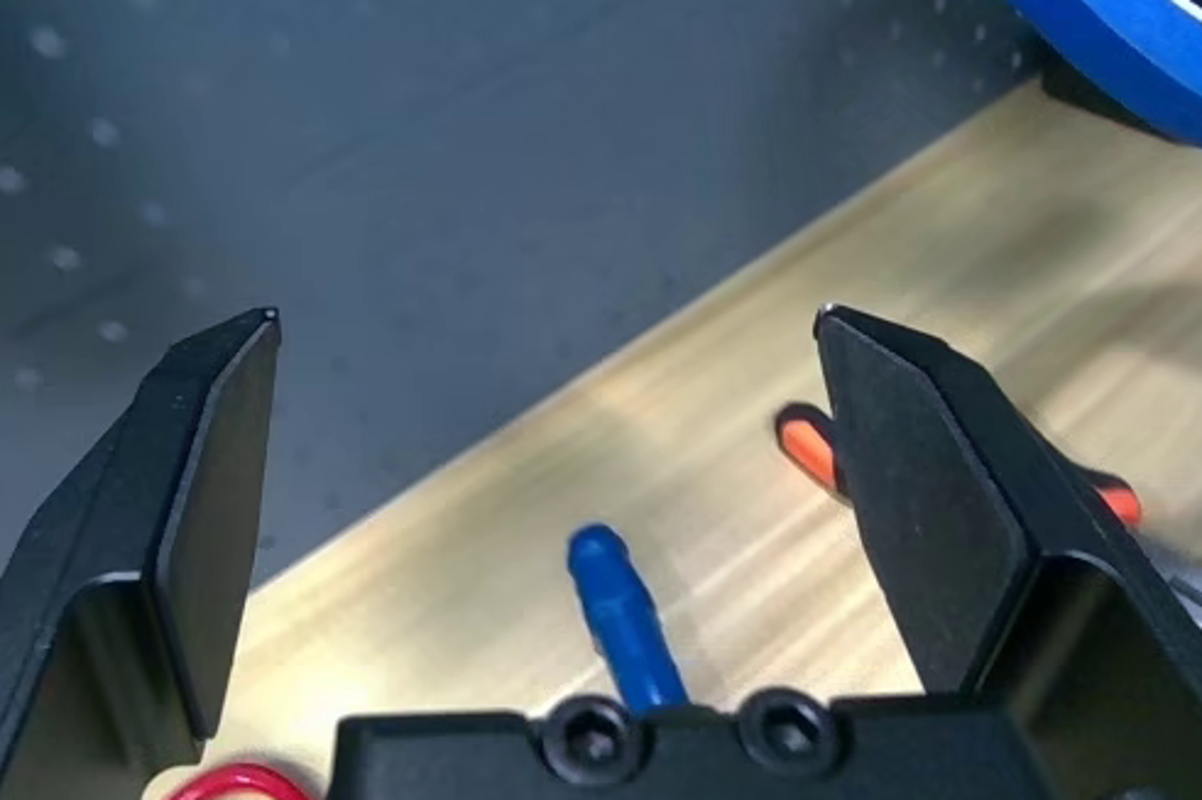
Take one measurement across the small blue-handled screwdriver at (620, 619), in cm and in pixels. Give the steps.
Real size ≈ 2.0 cm
Edge pixels: (590, 631), (654, 607)
Size in pixels = sqrt((654 - 590)^2 + (631 - 607)^2) = 68 px
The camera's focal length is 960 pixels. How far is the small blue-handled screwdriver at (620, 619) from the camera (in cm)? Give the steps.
Depth = focal length * real size / size in pixels = 960 * 2.0 / 68 = 28.2 cm
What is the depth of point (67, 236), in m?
0.229
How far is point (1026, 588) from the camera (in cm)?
8.2
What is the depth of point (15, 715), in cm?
6.7
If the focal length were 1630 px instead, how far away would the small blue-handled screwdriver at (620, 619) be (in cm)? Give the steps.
Depth = focal length * real size / size in pixels = 1630 * 2.0 / 68 = 47.9 cm
